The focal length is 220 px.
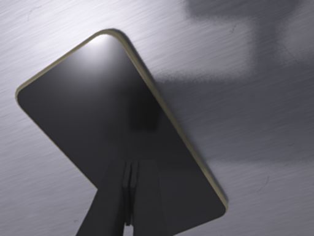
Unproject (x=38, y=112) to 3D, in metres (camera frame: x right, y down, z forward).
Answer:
(-0.067, -0.003, 0.123)

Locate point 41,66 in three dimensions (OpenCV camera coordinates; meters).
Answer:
(-0.063, -0.028, 0.120)

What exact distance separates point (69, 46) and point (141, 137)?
6.3 centimetres

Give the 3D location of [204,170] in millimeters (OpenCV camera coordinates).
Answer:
(31, 34, 141)

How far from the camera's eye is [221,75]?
0.122 m

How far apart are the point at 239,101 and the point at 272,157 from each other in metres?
0.049

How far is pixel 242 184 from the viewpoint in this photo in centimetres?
15.6

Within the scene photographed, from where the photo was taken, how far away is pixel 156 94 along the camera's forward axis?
0.392 feet

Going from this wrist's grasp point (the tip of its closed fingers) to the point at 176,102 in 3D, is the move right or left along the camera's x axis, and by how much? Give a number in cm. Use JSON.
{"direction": "right", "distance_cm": 2.3}

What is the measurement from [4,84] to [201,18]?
11.4cm

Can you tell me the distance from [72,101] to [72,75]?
0.015 meters

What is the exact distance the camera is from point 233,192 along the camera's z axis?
15.9cm

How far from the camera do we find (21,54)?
11.8 centimetres

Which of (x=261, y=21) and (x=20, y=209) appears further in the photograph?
(x=20, y=209)

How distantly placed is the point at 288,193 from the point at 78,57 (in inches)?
6.53

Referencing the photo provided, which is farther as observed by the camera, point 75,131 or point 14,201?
point 14,201

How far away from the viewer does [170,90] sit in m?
0.126

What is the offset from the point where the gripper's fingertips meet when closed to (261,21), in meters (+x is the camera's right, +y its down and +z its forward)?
(0.063, -0.076, 0.007)

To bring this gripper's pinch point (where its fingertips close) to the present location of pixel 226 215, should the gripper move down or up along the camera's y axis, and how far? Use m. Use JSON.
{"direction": "down", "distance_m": 0.046}

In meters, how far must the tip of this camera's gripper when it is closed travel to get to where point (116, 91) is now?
0.047

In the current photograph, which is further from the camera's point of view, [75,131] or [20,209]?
[20,209]

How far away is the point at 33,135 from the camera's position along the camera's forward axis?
140 mm

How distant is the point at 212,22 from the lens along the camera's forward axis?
0.110 m

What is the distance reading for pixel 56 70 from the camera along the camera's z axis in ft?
0.371
